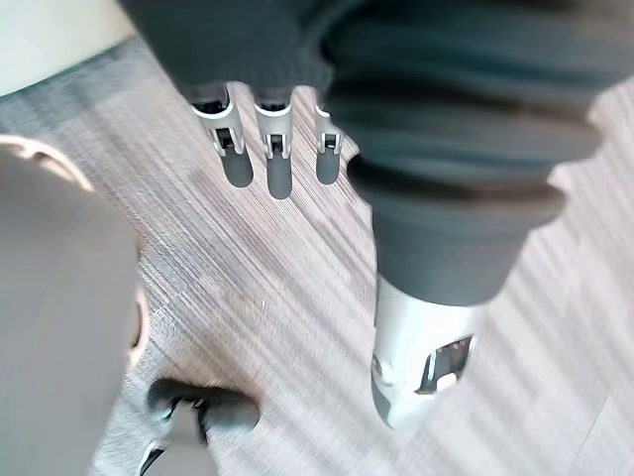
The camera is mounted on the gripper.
- Range to point (x=486, y=400) in millimetres? Just the number.
= 700
- If I'm looking through this camera, how far away is point (x=596, y=24) in millimetres? Just the number.
= 63
- What's the extra depth of point (x=618, y=306) beyond point (x=241, y=410) in millimetres? Just the number.
= 362
- If you measured straight from point (x=618, y=306) to point (x=393, y=444) with a ruler, what would you get in millimetres? Just the number.
= 819
- What distance separates point (x=586, y=63) from the camera in millimetres? Just the number.
= 67
- distance from point (x=241, y=410) to point (x=586, y=63) in millimetres? Just the number.
= 602
